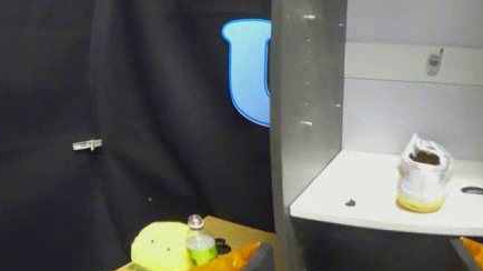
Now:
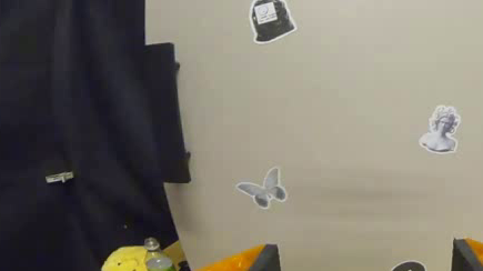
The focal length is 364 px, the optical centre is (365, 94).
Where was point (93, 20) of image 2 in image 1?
out of view
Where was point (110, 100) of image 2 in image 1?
[152, 69]
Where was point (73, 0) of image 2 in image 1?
out of view
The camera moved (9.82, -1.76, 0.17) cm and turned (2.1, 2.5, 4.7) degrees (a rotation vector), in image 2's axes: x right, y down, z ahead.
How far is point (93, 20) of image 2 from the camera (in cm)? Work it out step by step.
Same point in image 1: out of view, so can't triangulate
Depth ≈ 84.4 cm
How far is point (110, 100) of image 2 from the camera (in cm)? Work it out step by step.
Same point in image 1: (152, 69)
Lens distortion: too large to triangulate
Depth ≈ 86.4 cm
